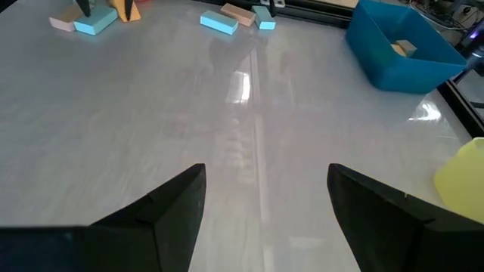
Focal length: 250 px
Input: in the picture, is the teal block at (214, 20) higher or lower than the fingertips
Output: The teal block at (214, 20) is higher in the picture.
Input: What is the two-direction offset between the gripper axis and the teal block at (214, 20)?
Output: It's 0.056 m left and 0.094 m up in the gripper's frame.
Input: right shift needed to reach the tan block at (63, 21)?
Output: nope
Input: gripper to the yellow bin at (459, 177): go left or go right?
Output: Right, as far as I can tell.
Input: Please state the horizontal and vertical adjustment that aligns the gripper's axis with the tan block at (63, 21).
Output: The in-plane displacement from the gripper axis to the tan block at (63, 21) amounts to 0.265 m left and 0.087 m up.
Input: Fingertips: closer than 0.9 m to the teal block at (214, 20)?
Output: yep
